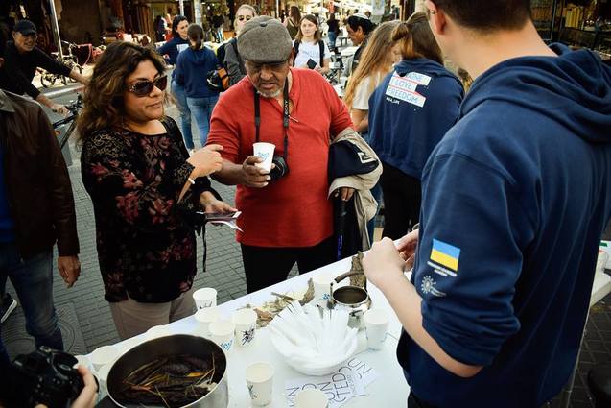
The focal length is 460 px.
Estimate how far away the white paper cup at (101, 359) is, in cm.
161.3
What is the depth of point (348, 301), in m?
1.815
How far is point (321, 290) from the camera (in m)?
1.985
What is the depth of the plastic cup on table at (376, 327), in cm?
168.5
